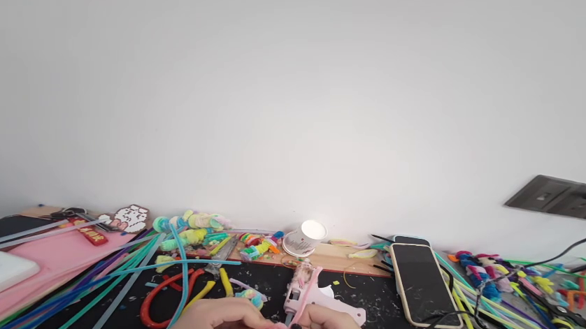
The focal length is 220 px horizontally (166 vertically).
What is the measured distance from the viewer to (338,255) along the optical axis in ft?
1.33

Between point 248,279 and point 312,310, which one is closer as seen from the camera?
point 312,310

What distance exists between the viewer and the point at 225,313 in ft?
0.62

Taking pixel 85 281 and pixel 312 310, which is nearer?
pixel 312 310

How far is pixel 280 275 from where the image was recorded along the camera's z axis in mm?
337

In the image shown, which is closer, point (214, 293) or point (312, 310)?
point (312, 310)

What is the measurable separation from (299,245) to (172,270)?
0.20 m

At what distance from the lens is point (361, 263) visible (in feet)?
1.28

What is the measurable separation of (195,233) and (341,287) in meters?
0.28

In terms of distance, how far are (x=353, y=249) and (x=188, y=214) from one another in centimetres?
34.1

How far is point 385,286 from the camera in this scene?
337 mm

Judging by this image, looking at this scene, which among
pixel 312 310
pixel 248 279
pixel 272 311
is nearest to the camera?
pixel 312 310

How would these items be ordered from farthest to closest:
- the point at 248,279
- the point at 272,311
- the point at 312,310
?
the point at 248,279 → the point at 272,311 → the point at 312,310

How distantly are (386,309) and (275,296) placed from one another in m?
0.18

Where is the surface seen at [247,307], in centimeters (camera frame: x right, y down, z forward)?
(-4.7, 19.6, 20.3)

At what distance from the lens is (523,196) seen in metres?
0.36

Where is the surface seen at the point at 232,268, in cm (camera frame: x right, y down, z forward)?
(-10.0, 22.6, 33.7)

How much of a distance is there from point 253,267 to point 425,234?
38.2 cm

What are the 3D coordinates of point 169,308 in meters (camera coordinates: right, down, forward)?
(-0.158, 0.247, 0.259)

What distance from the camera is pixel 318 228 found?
37.2 cm

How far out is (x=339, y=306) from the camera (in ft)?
0.87

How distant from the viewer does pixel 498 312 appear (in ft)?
0.95

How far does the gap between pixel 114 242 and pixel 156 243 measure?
0.07m
